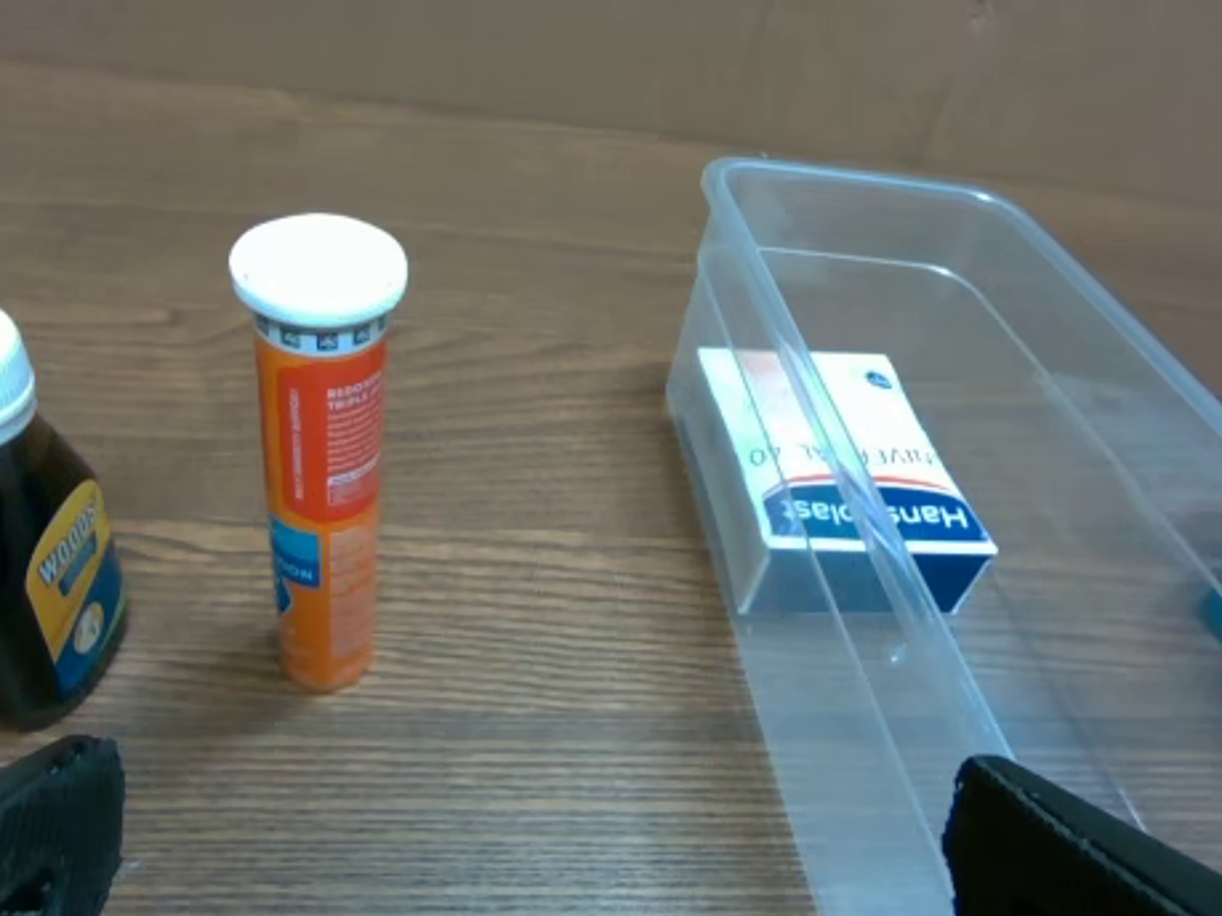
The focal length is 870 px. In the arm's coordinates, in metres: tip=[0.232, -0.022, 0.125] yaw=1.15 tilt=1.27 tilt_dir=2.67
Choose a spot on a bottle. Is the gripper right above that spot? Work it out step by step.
Bottle: at (6, 544)
Going straight down, the gripper lands: below the image
Gap right in the image ~ -0.107 m
Gap up in the image ~ 0.082 m
Image right, in the arm's axes = (cos(yaw), sin(yaw)) = (cos(1.15), sin(1.15)) = (0.408, 0.913)
Image up, in the arm's axes = (-sin(yaw), cos(yaw)) = (-0.913, 0.408)
Move = gap right * image right + gap up * image up = -0.107 * (0.408, 0.913) + 0.082 * (-0.913, 0.408) = (-0.119, -0.064) m
Goal = tip + move = (0.232, -0.022) + (-0.119, -0.064) = (0.113, -0.086) m
Distance to move = sqrt((-0.119)**2 + (-0.064)**2) = 0.135 m
Lined up (within 0.02 m)? 0.135 >= 0.02, so no
